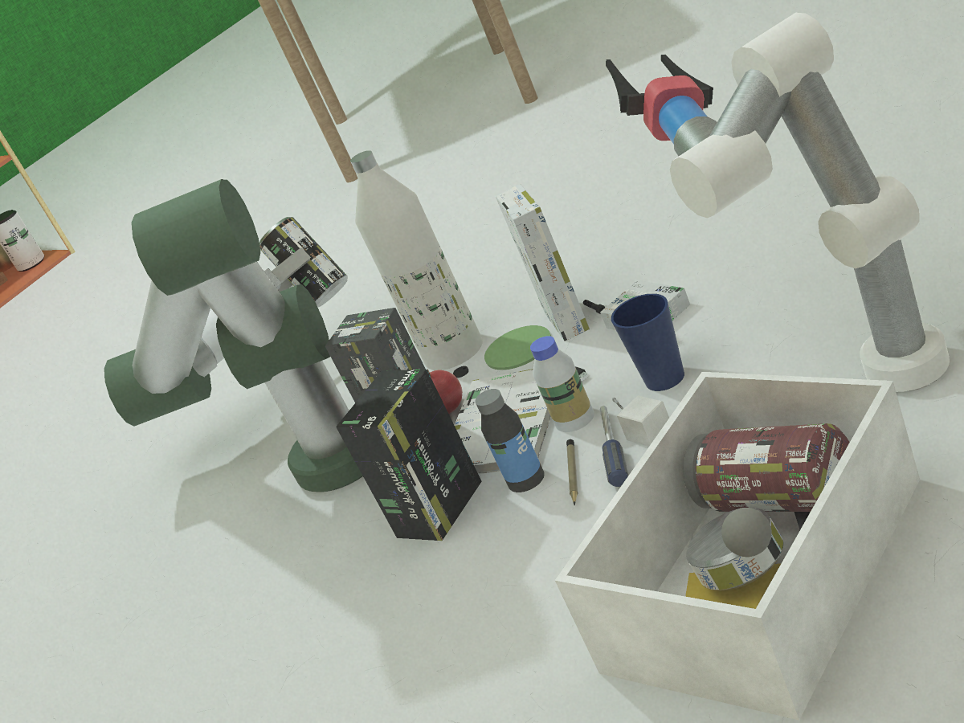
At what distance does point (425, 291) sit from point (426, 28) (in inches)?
66.50

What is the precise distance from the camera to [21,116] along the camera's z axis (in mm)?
3595

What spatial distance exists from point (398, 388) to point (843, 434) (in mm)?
486

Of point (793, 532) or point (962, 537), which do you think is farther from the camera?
point (793, 532)

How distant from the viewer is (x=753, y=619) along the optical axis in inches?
39.85

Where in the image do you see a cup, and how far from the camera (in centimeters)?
(650,340), 148.4 centimeters

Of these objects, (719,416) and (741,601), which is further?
(719,416)

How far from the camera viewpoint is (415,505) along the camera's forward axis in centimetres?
143.2

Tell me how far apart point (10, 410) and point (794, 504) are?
1.521m

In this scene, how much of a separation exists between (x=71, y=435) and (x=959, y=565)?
1412 millimetres

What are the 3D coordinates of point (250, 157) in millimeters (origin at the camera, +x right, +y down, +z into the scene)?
(-520, -459, 2907)

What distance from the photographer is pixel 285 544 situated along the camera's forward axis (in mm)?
1567

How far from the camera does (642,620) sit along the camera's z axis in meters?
1.099

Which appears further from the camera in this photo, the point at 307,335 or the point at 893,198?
the point at 307,335

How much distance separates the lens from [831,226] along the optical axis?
1.290 meters

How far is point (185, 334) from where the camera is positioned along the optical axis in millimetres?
1558

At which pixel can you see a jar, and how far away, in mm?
(762,467), 1188 mm

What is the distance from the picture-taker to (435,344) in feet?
5.738

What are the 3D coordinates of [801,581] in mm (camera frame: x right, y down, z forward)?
(260, 179, 1057)
